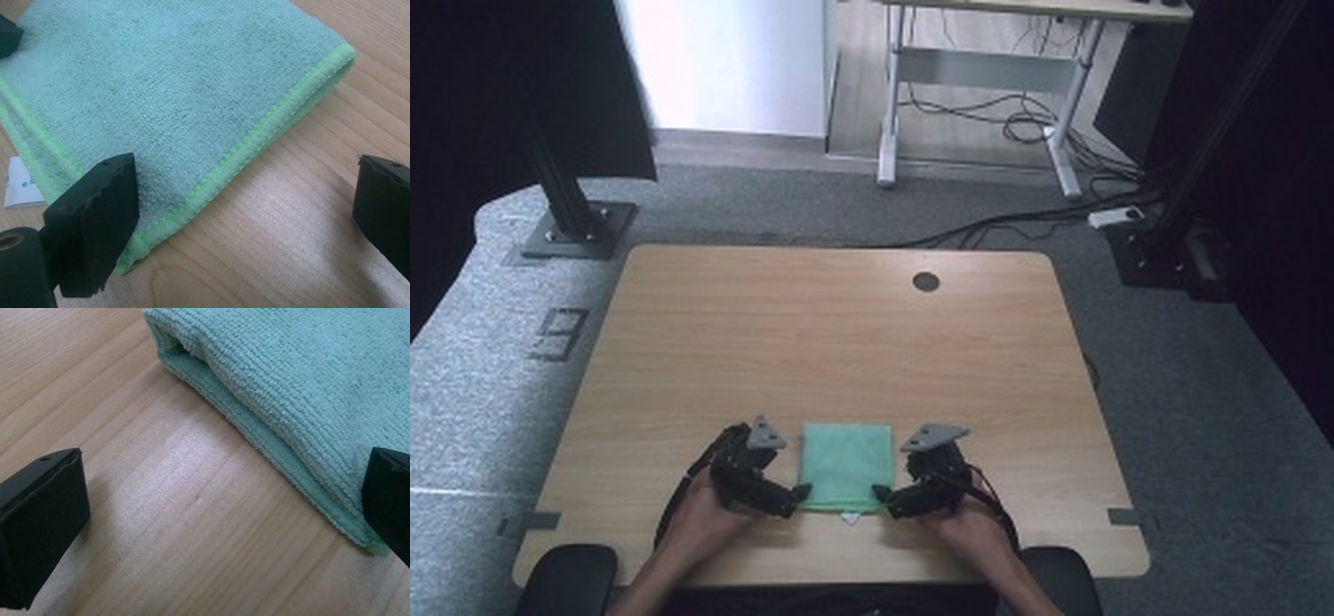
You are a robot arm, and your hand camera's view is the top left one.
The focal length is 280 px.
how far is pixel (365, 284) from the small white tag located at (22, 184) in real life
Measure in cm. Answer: 13.3 centimeters
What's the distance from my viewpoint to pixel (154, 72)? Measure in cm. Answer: 10.4 centimeters
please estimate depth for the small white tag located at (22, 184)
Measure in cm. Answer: 11.5 centimeters
